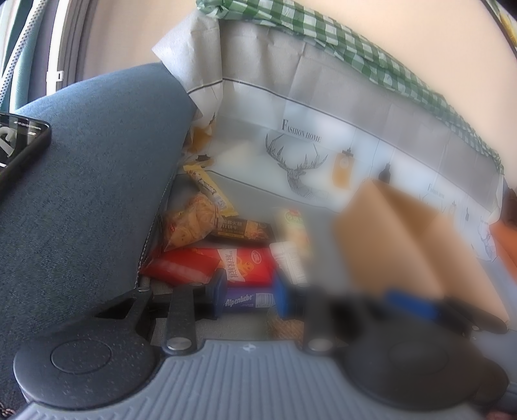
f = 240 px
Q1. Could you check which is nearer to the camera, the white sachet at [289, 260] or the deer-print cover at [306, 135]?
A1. The white sachet is the nearer one.

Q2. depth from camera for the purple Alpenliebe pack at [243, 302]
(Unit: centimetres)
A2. Roughly 25.0 centimeters from the viewpoint.

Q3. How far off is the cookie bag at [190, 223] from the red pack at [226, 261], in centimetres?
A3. About 6.7 centimeters, straight-line.

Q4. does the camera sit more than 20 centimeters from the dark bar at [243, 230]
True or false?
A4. true

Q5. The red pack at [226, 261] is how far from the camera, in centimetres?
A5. It's 30.0 centimeters away.

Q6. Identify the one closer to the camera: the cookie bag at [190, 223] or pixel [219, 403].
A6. Pixel [219, 403].

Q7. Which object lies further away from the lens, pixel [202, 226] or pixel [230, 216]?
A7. It would be pixel [230, 216].

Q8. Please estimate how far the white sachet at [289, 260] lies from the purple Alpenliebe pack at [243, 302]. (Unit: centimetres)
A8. I'd say 9.3 centimeters.

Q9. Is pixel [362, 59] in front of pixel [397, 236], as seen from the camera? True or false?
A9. false

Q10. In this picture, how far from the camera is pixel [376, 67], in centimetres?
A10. Somewhere near 51.3 centimeters.

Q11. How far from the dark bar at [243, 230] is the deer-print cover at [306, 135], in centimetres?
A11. Roughly 37.8 centimeters in a straight line.

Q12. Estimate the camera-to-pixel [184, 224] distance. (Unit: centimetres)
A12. About 27.7 centimeters.

